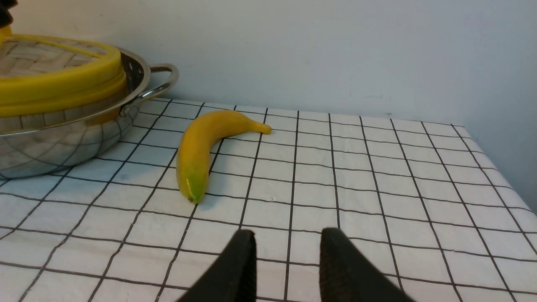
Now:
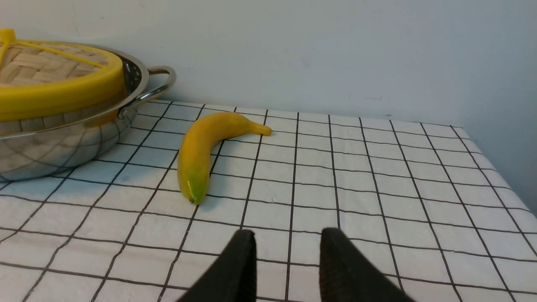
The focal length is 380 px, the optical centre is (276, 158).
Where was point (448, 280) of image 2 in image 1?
[448, 280]
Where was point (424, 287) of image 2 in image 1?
[424, 287]
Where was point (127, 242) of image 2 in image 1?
[125, 241]
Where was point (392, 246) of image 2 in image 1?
[392, 245]
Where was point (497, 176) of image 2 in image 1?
[498, 175]
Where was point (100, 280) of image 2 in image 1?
[97, 279]
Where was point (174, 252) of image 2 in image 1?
[173, 251]
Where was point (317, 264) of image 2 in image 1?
[317, 264]
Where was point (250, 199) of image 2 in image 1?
[249, 197]
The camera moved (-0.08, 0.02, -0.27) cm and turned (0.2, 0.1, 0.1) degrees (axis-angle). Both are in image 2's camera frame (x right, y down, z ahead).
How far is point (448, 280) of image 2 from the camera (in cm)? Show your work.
Match in image 1: (448, 280)
Lens distortion: small
Without the rotation = (448, 280) rotated by (-0.2, -0.1, -0.1) degrees = (448, 281)
Shift in y = 281 - 280 = 1 px, too small to triangulate
Estimated depth ~ 33.4 cm
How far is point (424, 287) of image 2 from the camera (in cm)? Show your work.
Match in image 1: (424, 287)
Lens distortion: small
Without the rotation = (424, 287) rotated by (-0.2, -0.1, -0.1) degrees = (424, 288)
Shift in y = 288 - 287 = 1 px, too small to triangulate
Estimated depth ~ 32.5 cm
